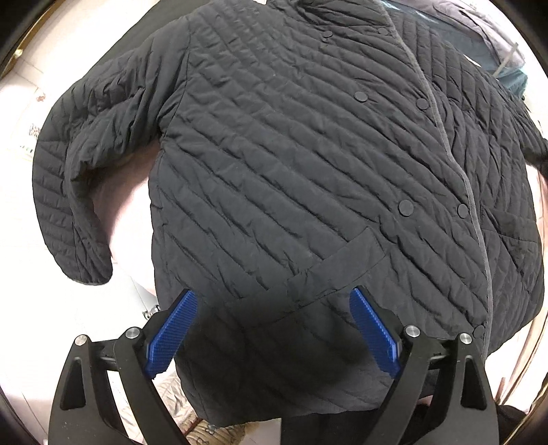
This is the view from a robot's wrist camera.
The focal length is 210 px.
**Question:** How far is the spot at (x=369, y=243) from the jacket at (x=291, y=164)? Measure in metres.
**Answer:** Around 0.120 meters

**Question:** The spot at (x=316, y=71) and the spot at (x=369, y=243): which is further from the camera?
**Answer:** The spot at (x=316, y=71)

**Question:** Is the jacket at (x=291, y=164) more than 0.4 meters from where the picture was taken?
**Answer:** No

